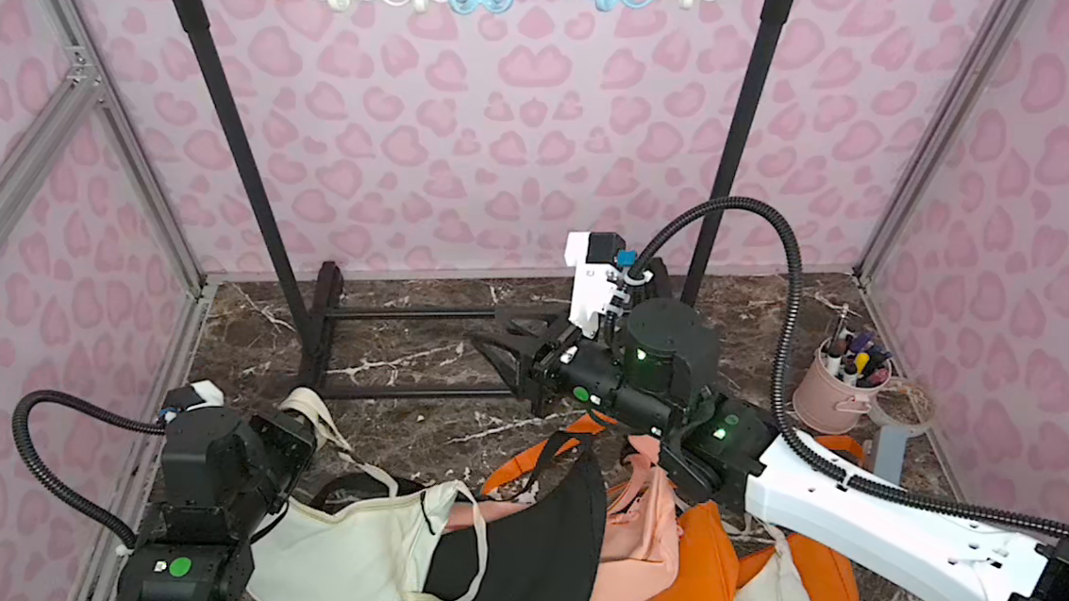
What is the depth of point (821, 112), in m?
1.041
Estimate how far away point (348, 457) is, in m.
0.766
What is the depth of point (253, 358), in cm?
112.5
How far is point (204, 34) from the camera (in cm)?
70.3
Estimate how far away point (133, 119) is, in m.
1.025
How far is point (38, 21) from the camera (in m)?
0.869
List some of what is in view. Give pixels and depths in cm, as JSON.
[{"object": "tape roll", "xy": [907, 404], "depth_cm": 105.9}]
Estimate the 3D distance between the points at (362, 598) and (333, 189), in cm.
63.0
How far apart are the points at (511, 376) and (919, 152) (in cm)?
81.0
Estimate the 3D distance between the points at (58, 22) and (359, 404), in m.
0.631
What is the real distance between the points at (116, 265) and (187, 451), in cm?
64.1
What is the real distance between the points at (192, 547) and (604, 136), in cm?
80.8
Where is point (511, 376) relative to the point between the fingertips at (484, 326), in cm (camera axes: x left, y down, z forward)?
-2.6, 4.8, -2.9
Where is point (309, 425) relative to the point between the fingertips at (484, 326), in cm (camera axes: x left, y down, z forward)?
18.3, 10.2, 4.1
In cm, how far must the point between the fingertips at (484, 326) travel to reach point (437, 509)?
25.2
